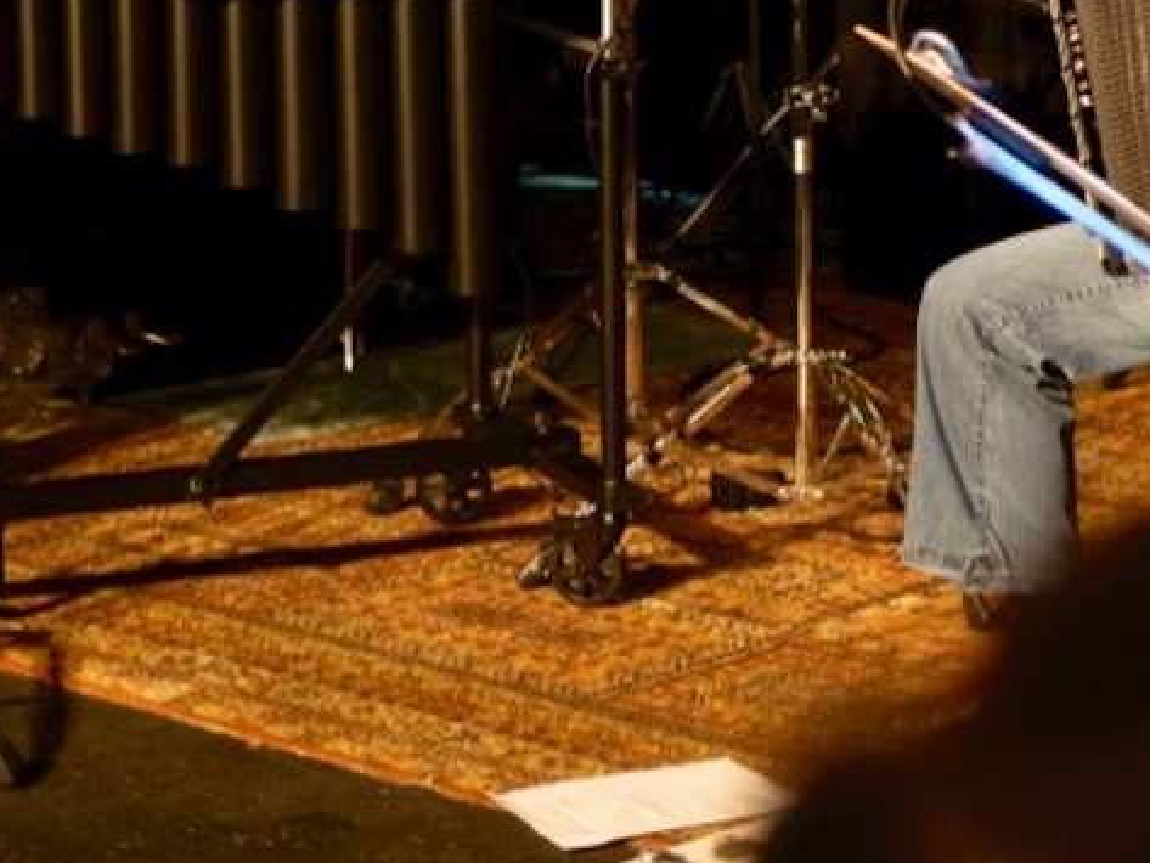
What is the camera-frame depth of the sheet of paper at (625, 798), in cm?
423.0
